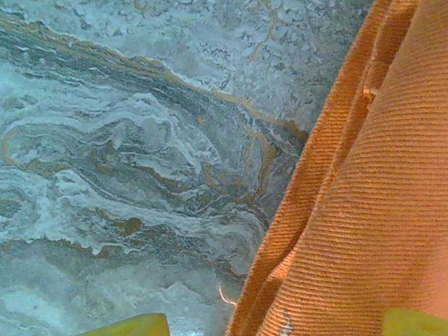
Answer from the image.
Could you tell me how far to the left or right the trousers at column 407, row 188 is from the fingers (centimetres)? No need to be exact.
Maybe 4 cm right.

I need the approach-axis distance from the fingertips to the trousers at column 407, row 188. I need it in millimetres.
16 mm along the approach axis.

